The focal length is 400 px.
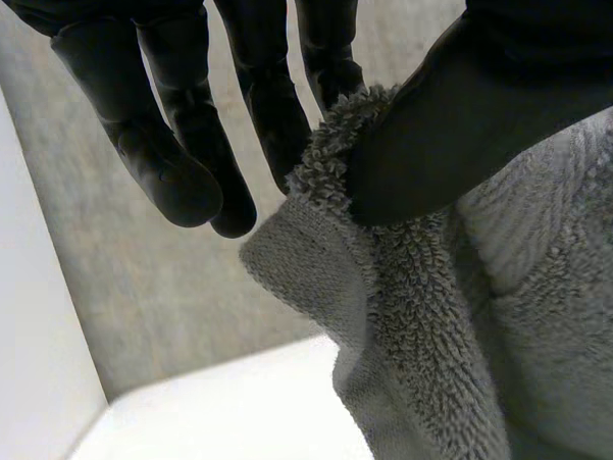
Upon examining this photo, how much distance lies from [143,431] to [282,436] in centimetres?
20.8

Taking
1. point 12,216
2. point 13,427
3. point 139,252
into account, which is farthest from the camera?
point 139,252

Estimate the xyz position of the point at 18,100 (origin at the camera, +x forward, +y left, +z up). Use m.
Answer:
(0.598, 0.428, 0.193)

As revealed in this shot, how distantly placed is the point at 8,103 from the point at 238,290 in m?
0.443

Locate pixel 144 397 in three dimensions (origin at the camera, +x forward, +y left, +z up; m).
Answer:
(0.610, 0.249, -0.258)

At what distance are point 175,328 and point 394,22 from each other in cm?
61.4

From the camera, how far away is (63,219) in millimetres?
620

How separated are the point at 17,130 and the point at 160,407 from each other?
46.3 centimetres

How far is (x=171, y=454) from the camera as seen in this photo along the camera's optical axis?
17.15 inches

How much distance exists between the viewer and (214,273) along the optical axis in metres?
0.652

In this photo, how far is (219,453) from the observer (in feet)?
1.355

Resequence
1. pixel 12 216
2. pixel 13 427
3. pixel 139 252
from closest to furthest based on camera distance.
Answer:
pixel 13 427 → pixel 12 216 → pixel 139 252

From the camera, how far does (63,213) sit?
0.619 metres

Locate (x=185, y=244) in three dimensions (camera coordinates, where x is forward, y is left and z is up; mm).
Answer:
(643, 194, -23)

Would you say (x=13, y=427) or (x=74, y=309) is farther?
(x=74, y=309)

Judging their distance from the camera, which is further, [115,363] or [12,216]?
[115,363]

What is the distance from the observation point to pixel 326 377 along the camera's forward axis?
1.699ft

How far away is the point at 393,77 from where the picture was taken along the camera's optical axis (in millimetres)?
659

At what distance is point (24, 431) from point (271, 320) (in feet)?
1.148

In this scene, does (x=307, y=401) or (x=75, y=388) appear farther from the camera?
(x=75, y=388)

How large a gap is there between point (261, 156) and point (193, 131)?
512 millimetres

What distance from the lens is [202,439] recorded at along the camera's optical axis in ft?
1.477

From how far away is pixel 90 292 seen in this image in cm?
63.3
